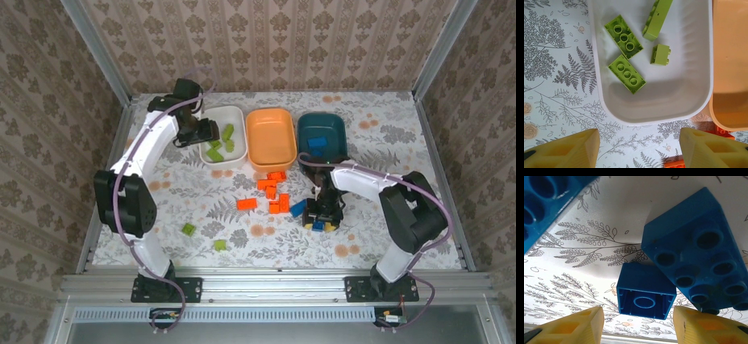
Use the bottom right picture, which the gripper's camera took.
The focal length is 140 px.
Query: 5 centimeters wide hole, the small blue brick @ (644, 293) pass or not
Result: yes
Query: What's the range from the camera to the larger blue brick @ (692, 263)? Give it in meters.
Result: Estimated at 0.057 meters.
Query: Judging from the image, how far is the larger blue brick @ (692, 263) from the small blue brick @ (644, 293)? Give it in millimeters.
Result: Approximately 33 millimeters.
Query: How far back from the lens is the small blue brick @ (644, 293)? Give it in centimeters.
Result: Around 7.9 centimeters.
